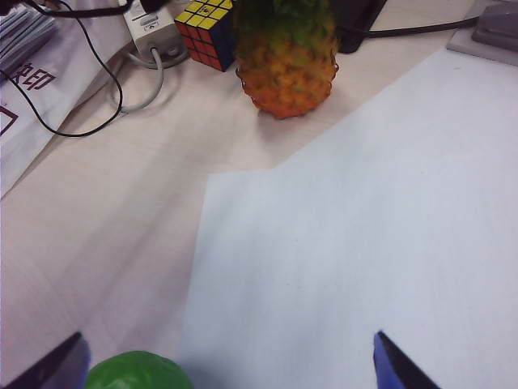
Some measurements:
**If the power strip were shoved to the left across the picture, would it head toward the middle or the edge?**
The edge.

**In image pixel coordinates, with x growing rightward, does the pineapple have a smaller x value than the power strip?**
No.

**If a depth cutoff kept only the closer of the pineapple and the power strip, would the pineapple be kept?**
Yes.

